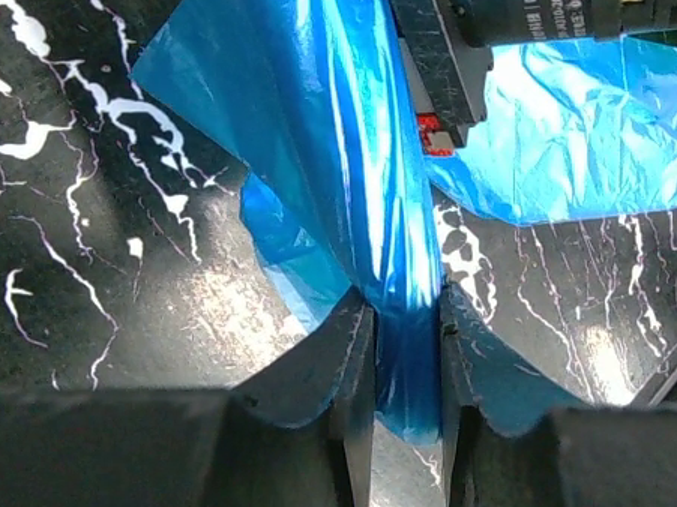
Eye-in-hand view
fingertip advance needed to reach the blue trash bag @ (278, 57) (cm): 1.7
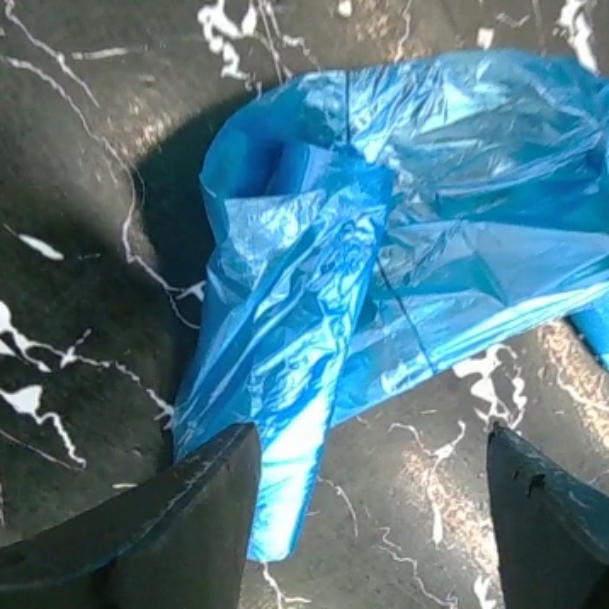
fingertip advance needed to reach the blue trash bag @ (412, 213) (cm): 8.0
